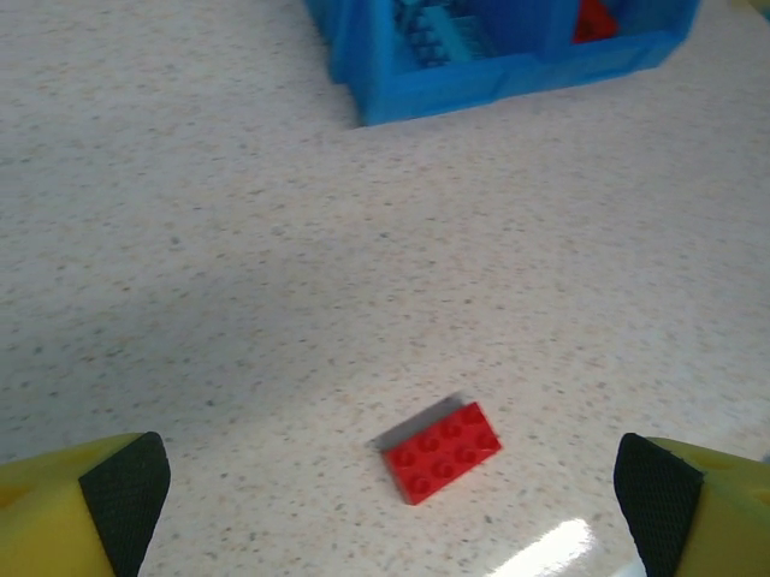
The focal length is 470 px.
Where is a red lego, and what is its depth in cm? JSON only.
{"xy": [452, 445], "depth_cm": 26.7}
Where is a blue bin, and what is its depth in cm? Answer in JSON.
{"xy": [413, 59], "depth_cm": 39.4}
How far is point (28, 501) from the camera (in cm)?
6.6
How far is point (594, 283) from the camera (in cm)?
35.7
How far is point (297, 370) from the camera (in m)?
0.28
